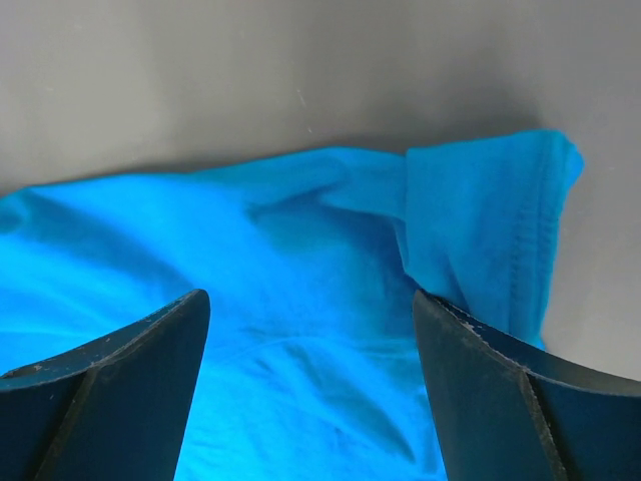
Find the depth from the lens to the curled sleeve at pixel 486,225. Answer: 0.136 m
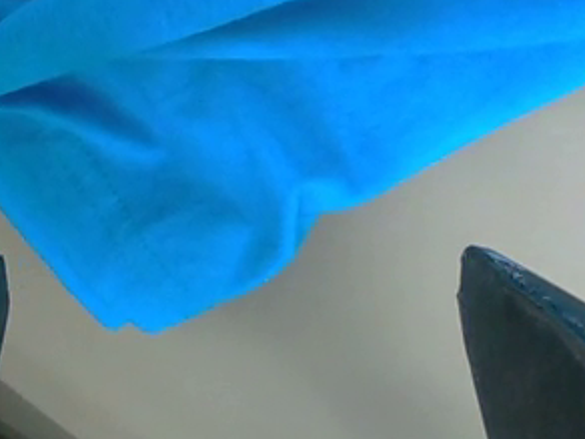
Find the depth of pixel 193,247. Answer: 0.198 m
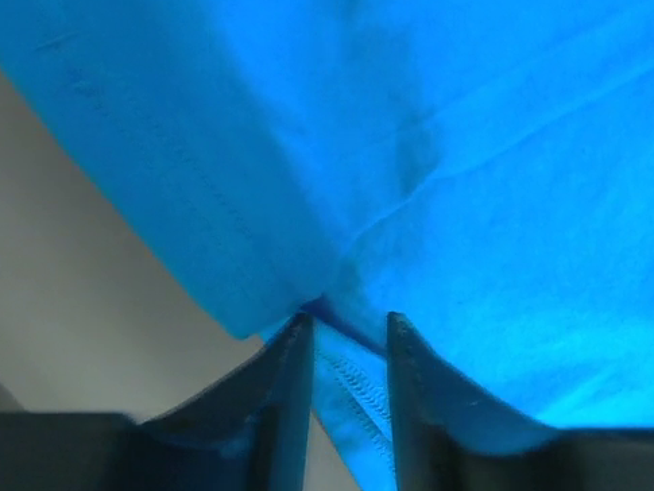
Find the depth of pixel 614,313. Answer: 0.166 m
